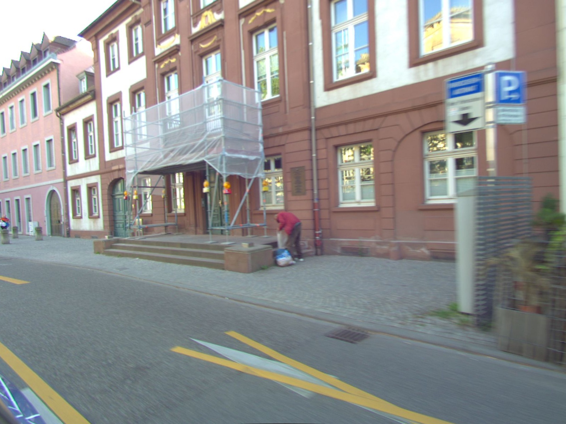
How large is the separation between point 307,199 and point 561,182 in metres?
5.72

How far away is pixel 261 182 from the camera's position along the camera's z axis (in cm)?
1163

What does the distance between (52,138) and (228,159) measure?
19336mm

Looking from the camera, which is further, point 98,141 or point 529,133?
point 98,141

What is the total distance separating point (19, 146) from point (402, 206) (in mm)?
30371

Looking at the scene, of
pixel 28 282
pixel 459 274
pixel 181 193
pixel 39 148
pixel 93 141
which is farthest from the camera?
pixel 39 148

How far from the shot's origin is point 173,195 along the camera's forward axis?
1505 cm

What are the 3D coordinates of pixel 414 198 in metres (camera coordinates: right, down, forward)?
(3.15, -0.33, 8.44)

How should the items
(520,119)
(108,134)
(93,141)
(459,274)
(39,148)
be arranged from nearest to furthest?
(520,119) → (459,274) → (108,134) → (93,141) → (39,148)

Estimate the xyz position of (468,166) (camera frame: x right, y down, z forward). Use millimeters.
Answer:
(4369, -1041, 8280)

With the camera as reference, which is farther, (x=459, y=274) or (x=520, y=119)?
(x=459, y=274)

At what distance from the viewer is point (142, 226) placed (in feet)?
44.5

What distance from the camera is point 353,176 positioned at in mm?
10247

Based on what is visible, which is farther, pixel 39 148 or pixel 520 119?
pixel 39 148

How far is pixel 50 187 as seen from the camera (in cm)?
2413

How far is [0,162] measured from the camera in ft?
100

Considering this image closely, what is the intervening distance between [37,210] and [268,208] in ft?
74.1

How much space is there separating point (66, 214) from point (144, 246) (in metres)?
13.4

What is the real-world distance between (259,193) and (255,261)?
3.81 metres

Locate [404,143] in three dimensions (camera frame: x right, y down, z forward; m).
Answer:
(2.94, -1.61, 8.52)

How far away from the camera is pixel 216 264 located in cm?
886

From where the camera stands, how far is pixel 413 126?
8379 millimetres

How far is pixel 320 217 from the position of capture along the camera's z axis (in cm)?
1011
